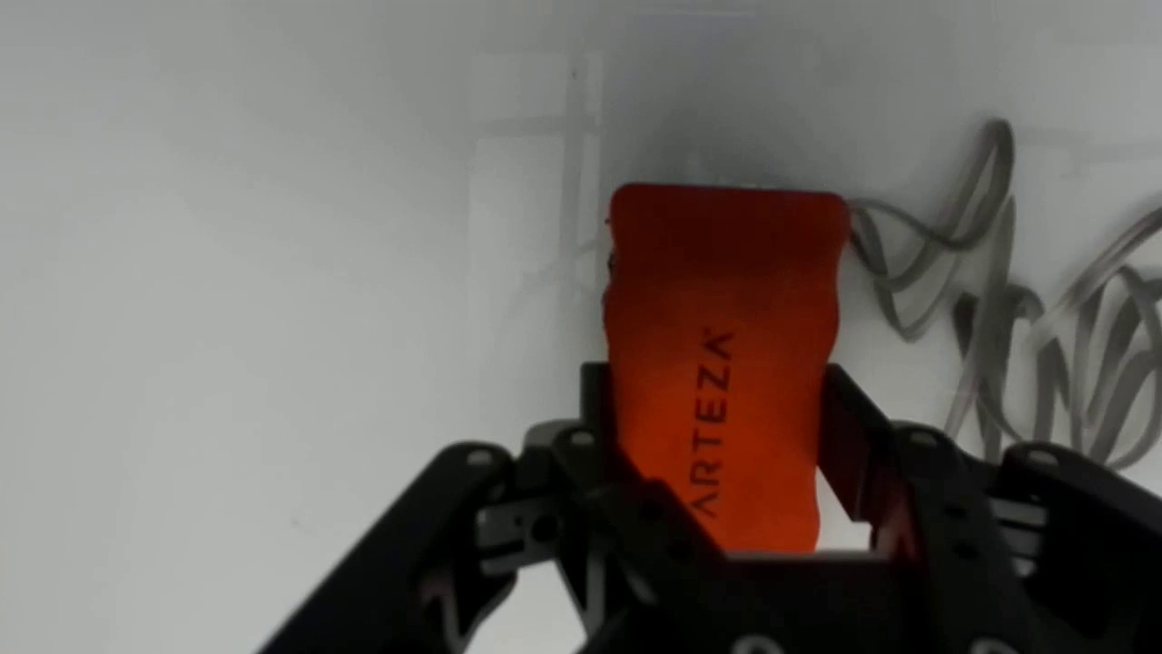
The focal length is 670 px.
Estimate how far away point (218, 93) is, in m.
0.20
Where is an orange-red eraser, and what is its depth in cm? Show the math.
Pixel: (726, 273)
Edges: (609, 362), (821, 375)
Size in pixels = sqrt((821 - 609)^2 + (375 - 362)^2) = 212 px
True size ≈ 4.8 cm
Depth = focal length * true size / size in pixels = 670 * 4.8 / 212 = 15.2 cm
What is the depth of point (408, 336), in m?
0.20
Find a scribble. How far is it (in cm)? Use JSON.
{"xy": [992, 349], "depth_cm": 17.1}
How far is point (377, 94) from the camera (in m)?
0.19
